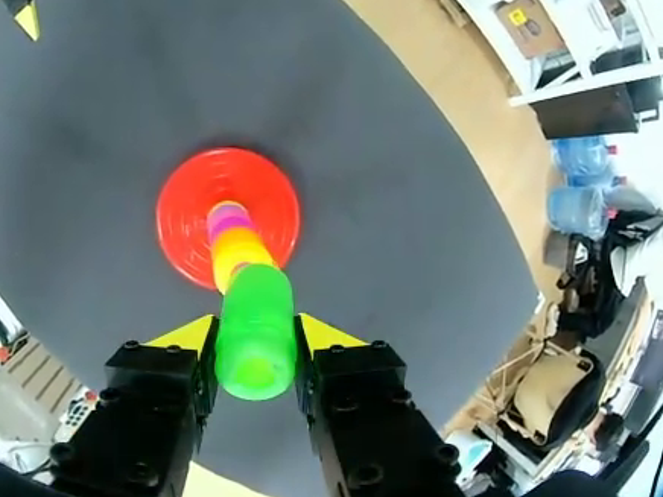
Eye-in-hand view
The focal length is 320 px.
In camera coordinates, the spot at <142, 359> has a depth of three inches.
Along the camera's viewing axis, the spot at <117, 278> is thirteen inches out.
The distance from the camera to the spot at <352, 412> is three inches.
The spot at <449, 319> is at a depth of twenty inches.
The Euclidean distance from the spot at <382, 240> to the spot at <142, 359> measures fifteen inches.
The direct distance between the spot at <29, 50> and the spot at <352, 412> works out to twenty-one inches.
